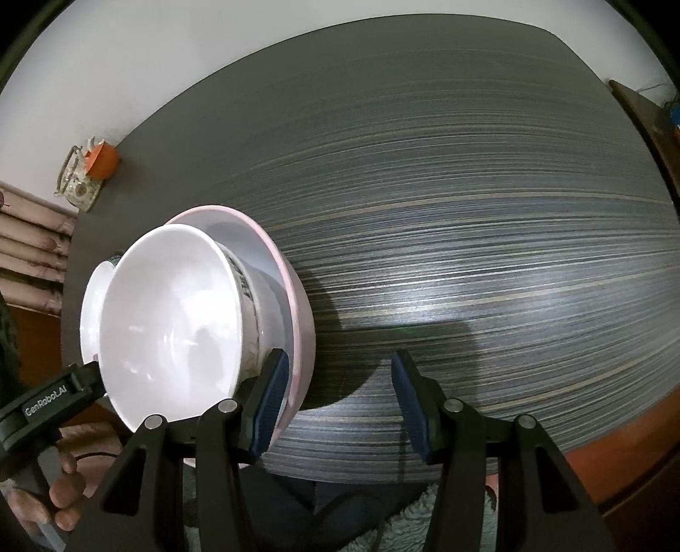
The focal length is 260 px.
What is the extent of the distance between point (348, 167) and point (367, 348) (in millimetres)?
151

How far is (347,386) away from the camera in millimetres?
175

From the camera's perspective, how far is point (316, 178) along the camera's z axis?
0.215 meters

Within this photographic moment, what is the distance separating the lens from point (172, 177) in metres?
0.274

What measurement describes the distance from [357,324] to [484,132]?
0.209 meters

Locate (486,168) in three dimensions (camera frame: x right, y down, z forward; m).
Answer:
(0.124, -0.100, 0.176)

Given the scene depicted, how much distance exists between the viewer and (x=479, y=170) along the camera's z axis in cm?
17.7

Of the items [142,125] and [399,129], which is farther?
[142,125]

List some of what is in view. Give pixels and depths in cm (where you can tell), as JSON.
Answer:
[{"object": "orange cup", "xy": [101, 159]}, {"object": "white bowl", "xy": [169, 322], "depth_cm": 18.1}]

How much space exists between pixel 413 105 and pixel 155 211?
1.085 ft

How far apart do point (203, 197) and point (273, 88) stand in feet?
0.581

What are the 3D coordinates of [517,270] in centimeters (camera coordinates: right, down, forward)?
(12.9, -1.3, 15.6)

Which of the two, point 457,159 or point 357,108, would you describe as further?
point 357,108

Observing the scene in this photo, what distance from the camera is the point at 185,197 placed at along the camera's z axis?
0.849 feet

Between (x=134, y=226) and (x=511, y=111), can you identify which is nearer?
(x=511, y=111)

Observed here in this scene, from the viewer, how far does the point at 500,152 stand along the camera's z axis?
0.573ft

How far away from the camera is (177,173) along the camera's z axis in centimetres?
27.3

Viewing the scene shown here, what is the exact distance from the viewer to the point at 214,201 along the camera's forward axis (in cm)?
24.5
